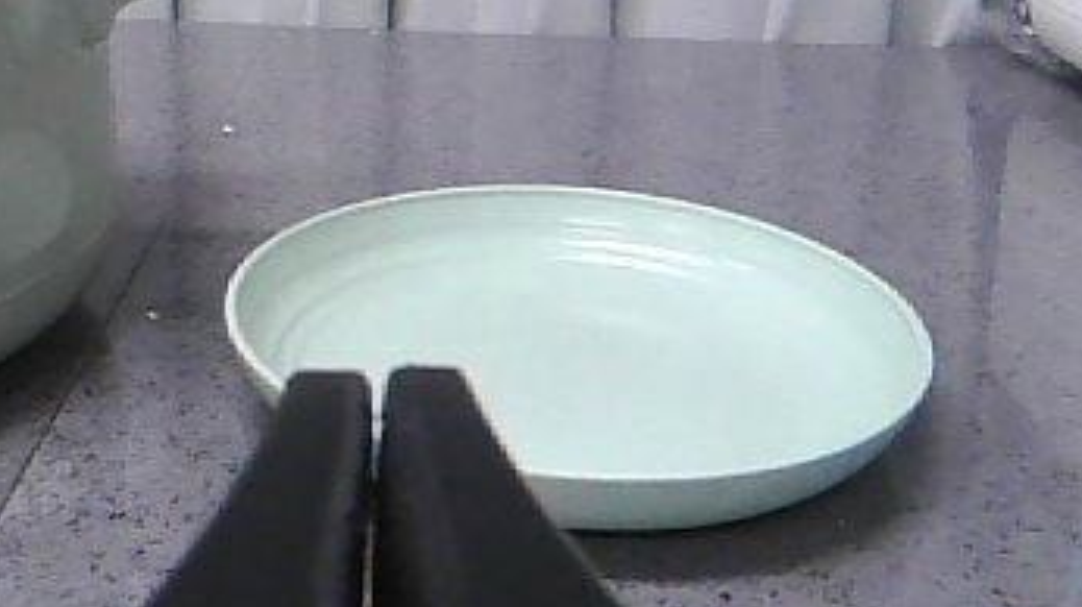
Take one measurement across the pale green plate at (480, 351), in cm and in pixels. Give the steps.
Real size ≈ 18.6 cm
Opposite edges: (233, 336), (926, 380)
Apparent size = √((926 - 233)² + (380 - 336)²) = 694 px
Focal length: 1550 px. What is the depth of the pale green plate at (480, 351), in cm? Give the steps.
Distance from the camera = focal length × real size / apparent size = 1550 × 18.6 / 694 = 41.5 cm
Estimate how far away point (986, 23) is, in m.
0.859
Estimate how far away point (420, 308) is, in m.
0.485
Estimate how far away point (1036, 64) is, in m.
0.821
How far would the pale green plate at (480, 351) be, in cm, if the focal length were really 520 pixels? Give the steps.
Distance from the camera = focal length × real size / apparent size = 520 × 18.6 / 694 = 13.9 cm
